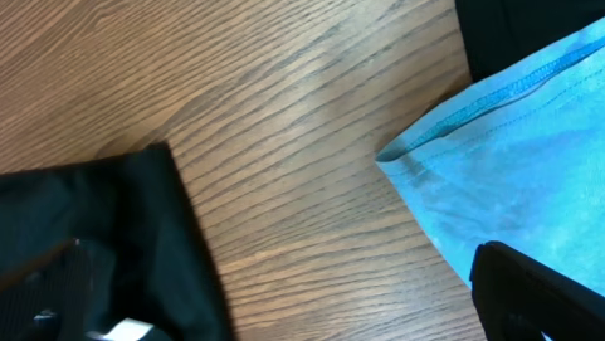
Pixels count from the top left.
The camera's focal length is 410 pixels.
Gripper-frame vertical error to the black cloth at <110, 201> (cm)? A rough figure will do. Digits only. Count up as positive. -12
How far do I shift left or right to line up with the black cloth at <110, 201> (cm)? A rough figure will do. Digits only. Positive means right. -13
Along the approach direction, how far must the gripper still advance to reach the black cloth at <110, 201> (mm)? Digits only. 180
